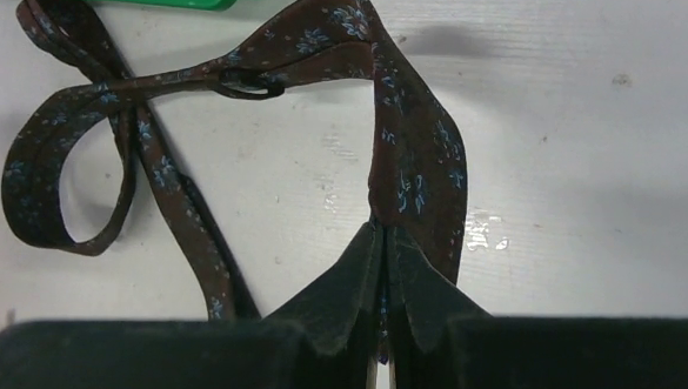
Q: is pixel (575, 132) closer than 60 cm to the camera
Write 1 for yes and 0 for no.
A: 1
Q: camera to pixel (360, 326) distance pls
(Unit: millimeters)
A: 76 mm
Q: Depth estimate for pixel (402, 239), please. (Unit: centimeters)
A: 12.4 cm
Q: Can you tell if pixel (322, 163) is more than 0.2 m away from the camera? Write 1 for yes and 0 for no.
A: 1
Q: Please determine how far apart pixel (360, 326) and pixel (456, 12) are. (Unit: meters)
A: 0.266 m
